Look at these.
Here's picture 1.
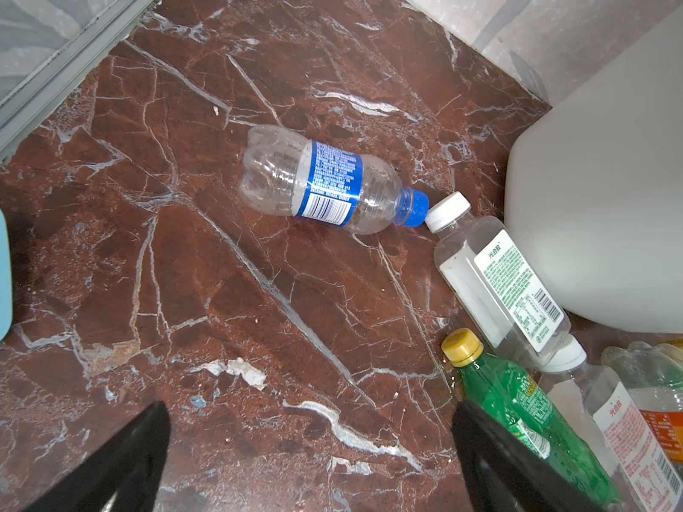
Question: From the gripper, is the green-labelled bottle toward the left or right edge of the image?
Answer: Right

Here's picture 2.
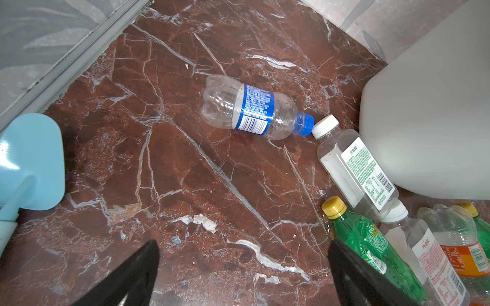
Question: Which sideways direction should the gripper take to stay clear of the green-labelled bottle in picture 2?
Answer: Left

